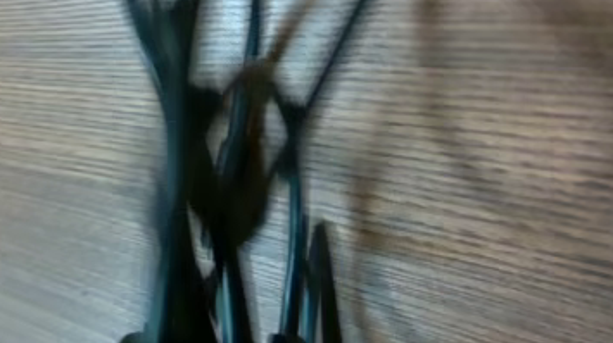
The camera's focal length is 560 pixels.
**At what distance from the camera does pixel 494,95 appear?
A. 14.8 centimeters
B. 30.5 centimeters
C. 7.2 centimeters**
A

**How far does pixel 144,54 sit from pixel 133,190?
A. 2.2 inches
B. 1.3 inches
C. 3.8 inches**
A

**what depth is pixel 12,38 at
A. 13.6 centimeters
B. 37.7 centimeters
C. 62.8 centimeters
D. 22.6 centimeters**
D

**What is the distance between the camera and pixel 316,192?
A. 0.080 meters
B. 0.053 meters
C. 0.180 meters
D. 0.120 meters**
C

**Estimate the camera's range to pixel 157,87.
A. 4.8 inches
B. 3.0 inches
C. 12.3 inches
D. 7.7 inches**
D

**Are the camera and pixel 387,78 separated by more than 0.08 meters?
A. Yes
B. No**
A

